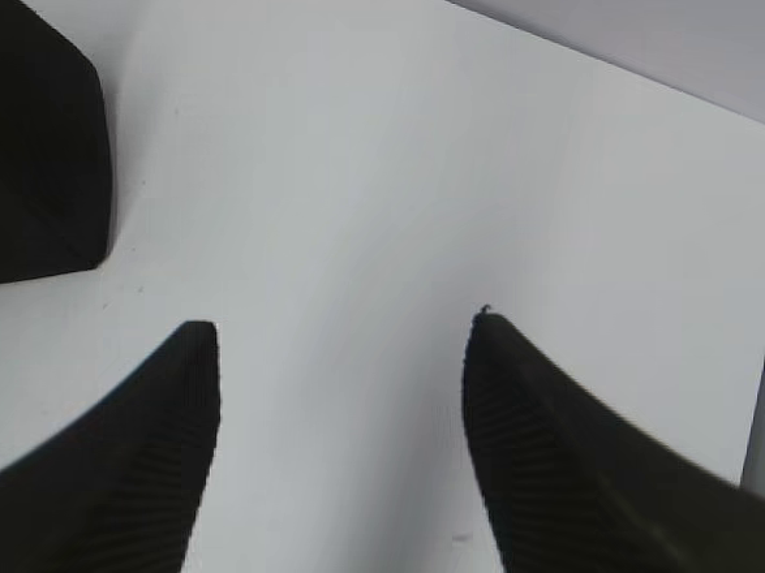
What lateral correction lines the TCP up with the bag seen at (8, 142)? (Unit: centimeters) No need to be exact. left: 18
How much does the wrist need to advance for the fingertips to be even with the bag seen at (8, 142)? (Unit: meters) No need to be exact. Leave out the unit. 0.24
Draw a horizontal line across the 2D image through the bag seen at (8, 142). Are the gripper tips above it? no
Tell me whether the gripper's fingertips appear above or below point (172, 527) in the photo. above
